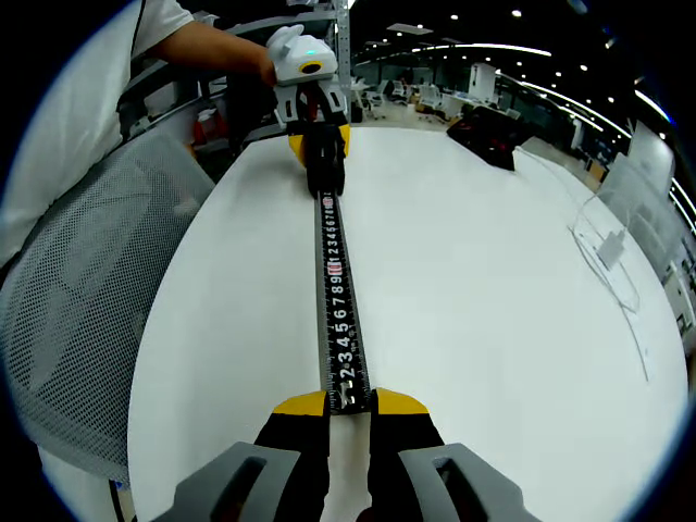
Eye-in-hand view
Depth of the point at <283, 100> from the viewer?
Answer: 9.9in
Next: depth of the point at <306, 202> minus depth of the point at <308, 335>.
Answer: 4.3in
What's the distance from my viewpoint to the point at <195, 233>?
Answer: 9.5in
What's the z-distance of the point at <521, 387> from the camera?
Answer: 4.7in
